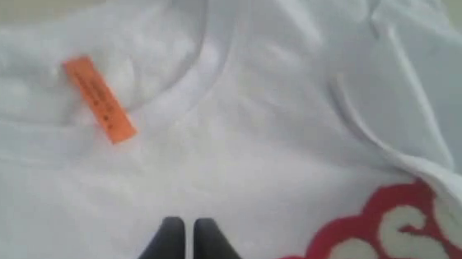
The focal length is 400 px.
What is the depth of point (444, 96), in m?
0.26
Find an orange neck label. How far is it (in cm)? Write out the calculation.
Location: (100, 99)
Opposite edges: (72, 57), (127, 140)
Size in pixels = √((127 - 72)² + (140 - 57)²) = 100 px
Actual size ≈ 5.1 cm
Depth = focal length · actual size / size in pixels = 400 · 5.1 / 100 = 20.4 cm
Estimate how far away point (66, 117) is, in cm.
19.6
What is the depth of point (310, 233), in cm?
21.1
